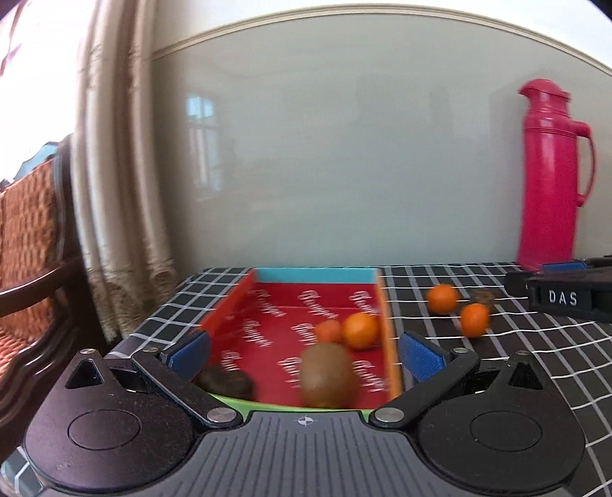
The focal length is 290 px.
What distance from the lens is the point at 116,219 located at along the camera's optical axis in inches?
19.27

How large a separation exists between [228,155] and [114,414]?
58.2cm

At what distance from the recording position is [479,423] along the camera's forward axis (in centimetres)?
5.0

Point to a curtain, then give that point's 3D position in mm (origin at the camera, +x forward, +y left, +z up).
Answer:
(122, 191), at (501, 391, 154)

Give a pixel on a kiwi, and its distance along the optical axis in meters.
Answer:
(327, 375), 0.204 meters

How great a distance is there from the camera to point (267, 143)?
1.764 feet

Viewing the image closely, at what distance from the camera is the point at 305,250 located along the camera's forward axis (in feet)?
1.945

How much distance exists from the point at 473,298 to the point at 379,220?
26.3 cm

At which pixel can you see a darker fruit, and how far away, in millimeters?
[225, 382], 215 millimeters

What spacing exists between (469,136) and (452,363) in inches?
21.79

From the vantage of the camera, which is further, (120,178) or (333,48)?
(120,178)

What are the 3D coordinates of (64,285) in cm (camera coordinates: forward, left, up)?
(48.9, 56.7, -5.1)

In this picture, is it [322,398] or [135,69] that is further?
[135,69]

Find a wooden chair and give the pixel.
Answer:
(30, 248)

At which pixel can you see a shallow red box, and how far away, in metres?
(290, 305), 0.399 metres

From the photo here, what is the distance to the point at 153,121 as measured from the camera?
0.550 m

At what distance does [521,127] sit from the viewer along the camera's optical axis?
1.412 feet

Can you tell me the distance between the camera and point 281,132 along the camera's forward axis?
0.526m

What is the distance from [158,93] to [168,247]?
14.95 inches

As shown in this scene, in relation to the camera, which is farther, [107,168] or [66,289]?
[66,289]

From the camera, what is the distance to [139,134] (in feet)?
1.578

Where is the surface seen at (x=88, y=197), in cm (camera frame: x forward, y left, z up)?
(45.5, 45.2, 13.7)
